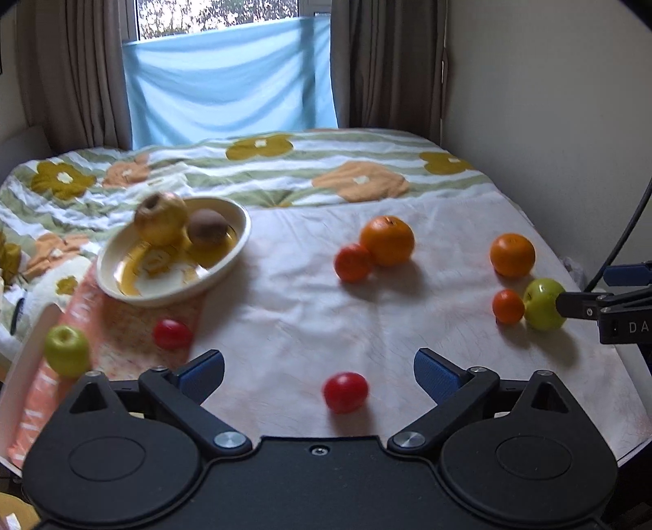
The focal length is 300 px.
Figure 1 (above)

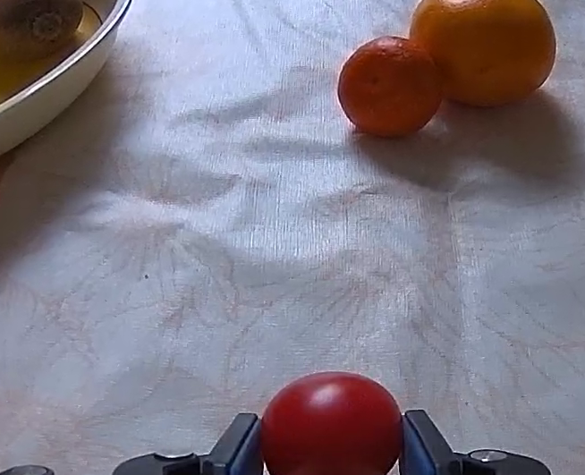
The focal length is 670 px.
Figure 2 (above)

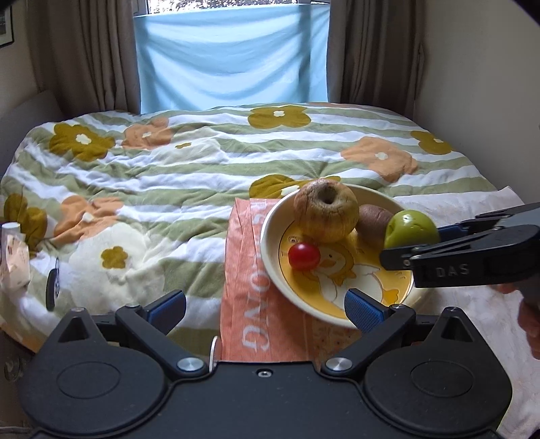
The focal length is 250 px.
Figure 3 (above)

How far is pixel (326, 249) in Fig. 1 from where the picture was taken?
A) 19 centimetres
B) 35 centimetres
B) 35 centimetres
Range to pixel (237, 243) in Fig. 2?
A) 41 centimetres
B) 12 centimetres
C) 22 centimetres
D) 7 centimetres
C) 22 centimetres
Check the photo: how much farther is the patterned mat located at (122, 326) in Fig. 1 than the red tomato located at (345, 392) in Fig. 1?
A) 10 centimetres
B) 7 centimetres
B) 7 centimetres
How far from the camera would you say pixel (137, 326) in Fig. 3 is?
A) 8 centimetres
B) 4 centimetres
A) 8 centimetres
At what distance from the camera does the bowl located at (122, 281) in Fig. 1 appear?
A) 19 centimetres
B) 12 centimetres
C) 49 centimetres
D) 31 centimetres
D) 31 centimetres
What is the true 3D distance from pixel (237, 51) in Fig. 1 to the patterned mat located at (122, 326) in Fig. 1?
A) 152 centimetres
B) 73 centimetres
A) 152 centimetres
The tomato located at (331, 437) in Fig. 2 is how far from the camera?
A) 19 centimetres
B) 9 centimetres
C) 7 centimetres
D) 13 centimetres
D) 13 centimetres
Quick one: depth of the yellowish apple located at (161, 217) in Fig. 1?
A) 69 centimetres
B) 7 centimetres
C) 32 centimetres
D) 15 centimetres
C) 32 centimetres
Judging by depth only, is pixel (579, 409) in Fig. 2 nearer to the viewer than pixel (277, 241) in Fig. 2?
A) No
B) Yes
B) Yes
